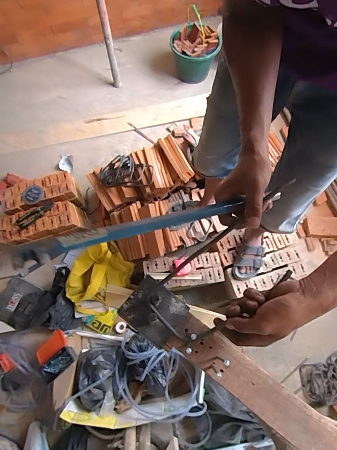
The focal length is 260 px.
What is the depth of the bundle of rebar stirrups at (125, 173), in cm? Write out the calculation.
Opposite edges: (98, 174), (153, 174)
Real size ≈ 25.6 cm
Apparent size = 153 − 98 = 55 px
Distance from the camera = focal length × real size / apparent size = 260 × 25.6 / 55 = 121.0 cm
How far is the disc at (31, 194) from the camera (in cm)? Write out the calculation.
Opposite edges: (22, 194), (43, 194)
Real size ≈ 10.3 cm
Apparent size = 43 − 22 = 21 px
Distance from the camera = focal length × real size / apparent size = 260 × 10.3 / 21 = 127.5 cm
